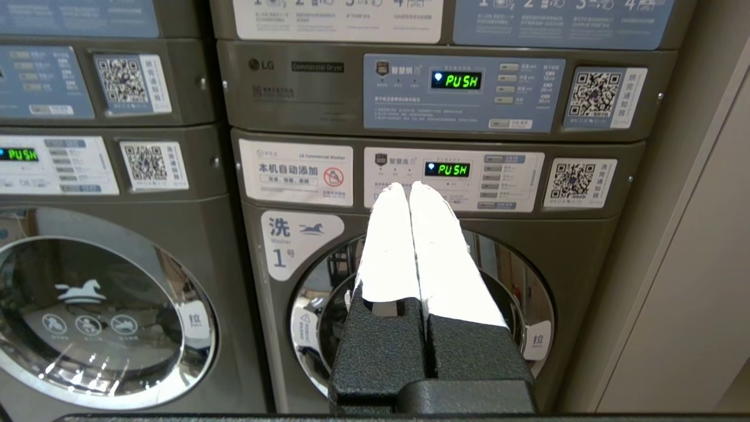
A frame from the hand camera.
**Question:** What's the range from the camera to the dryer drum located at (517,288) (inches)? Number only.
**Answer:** 28.3

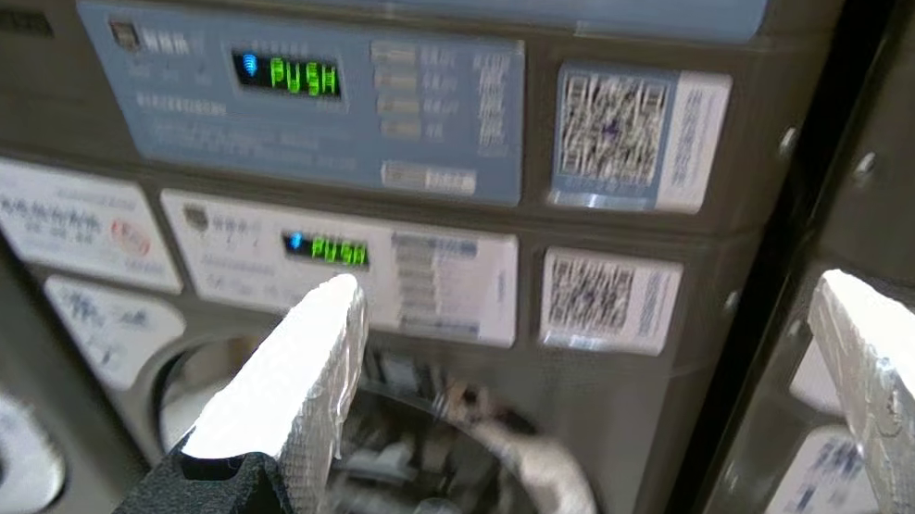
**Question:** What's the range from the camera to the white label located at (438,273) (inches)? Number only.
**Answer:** 18.2

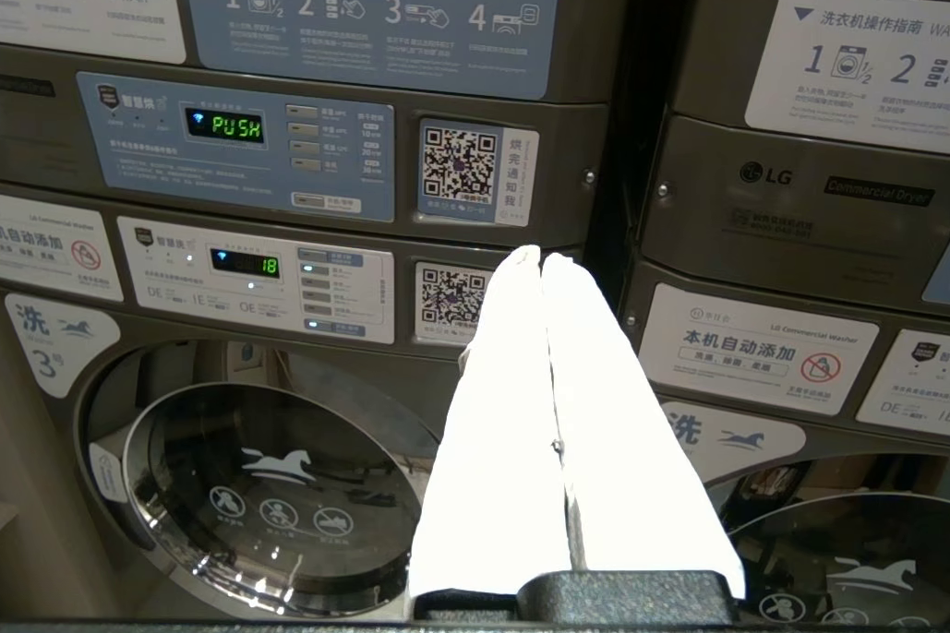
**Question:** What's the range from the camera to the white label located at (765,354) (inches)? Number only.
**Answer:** 22.0

